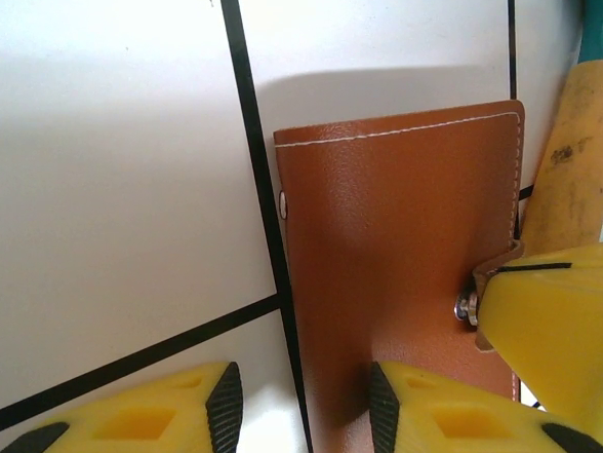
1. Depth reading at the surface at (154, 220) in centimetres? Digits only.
7.6
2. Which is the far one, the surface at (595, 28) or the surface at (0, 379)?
surface at (595, 28)
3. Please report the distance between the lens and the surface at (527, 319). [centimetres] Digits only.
8.7
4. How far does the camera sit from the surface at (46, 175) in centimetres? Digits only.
6.6
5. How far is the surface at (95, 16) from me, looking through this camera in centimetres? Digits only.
6.7
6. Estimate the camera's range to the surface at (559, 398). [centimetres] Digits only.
8.0
